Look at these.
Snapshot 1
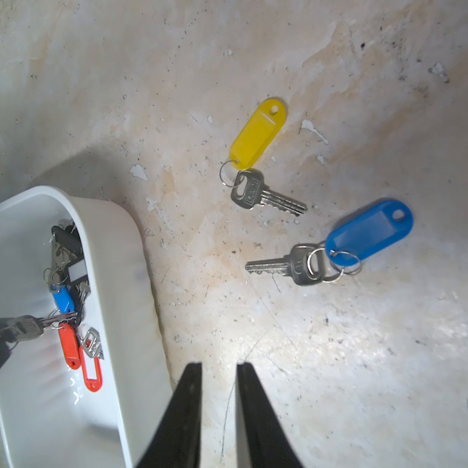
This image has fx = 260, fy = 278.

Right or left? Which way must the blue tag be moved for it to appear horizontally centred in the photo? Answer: left
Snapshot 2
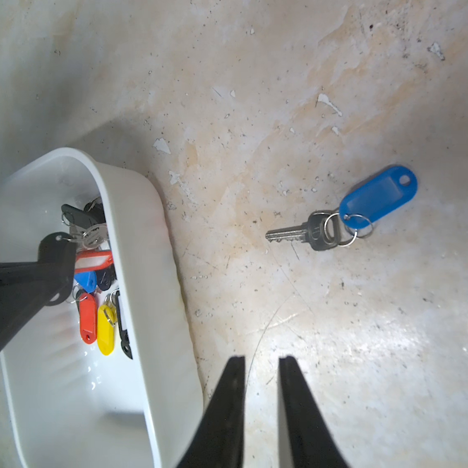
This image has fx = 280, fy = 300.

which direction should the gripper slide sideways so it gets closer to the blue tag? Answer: right
